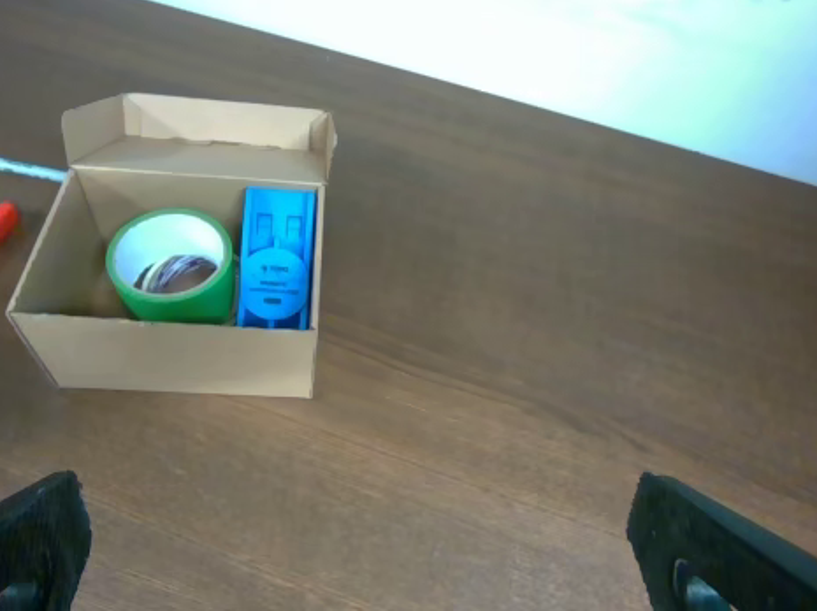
Want the green tape roll closer to the image centre? Push it from which side, right or left?
1. left
2. right
1
Which direction in the picture, right or left, would the green tape roll travel if it were pushed directly toward the gripper?
1. left
2. right
2
